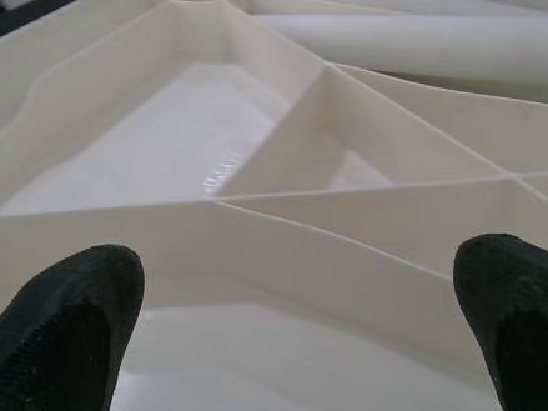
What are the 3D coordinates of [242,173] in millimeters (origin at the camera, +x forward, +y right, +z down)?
(178, -11, -11)

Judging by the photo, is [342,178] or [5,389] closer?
[5,389]

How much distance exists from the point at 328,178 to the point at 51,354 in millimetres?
151

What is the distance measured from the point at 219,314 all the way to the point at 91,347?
86 millimetres

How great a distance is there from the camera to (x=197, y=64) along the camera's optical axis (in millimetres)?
283

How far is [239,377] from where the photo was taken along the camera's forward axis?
14.6cm

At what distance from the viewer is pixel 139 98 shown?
10.17 inches

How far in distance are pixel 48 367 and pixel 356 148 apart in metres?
0.170

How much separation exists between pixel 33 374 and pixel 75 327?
0.034 feet

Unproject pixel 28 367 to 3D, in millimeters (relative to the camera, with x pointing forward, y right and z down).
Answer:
(62, -30, 20)

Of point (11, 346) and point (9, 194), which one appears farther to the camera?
point (9, 194)

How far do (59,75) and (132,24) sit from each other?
5.1 cm

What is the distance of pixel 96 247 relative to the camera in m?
0.092

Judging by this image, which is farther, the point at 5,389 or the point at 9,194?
the point at 9,194

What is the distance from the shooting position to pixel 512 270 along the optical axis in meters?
0.083

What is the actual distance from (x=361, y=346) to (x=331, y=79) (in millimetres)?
117

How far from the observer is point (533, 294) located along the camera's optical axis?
0.076 m

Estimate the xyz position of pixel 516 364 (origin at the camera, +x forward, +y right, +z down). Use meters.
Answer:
(0.077, 0.036, 0.024)

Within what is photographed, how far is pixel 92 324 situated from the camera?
0.076 metres

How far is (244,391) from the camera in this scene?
14.3 centimetres

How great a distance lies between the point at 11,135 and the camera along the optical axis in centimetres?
21.0
